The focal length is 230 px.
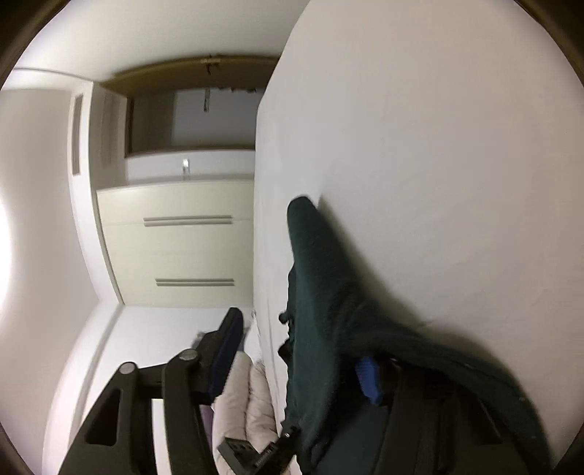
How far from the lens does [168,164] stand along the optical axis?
2374mm

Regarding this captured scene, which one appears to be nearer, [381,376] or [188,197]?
[381,376]

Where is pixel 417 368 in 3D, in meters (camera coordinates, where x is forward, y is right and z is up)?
(0.066, 0.047, -0.043)

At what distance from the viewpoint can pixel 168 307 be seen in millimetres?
2573

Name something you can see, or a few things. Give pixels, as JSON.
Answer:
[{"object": "sweater fabric", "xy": [321, 292]}]

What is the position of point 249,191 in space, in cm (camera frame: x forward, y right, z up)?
(229.7, -44.6, 64.2)

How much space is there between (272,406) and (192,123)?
12.327ft

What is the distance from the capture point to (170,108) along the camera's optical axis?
2.721 metres

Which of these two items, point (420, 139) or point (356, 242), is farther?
point (356, 242)

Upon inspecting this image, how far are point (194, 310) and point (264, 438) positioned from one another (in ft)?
7.306

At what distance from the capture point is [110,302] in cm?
232.5

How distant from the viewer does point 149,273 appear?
2.348 meters

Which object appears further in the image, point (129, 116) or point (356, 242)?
point (129, 116)

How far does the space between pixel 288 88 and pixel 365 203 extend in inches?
12.62

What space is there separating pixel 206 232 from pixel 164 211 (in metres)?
0.540

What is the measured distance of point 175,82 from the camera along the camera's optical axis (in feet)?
5.500

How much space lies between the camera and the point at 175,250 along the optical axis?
2.320 m

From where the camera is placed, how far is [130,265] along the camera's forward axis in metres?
2.247
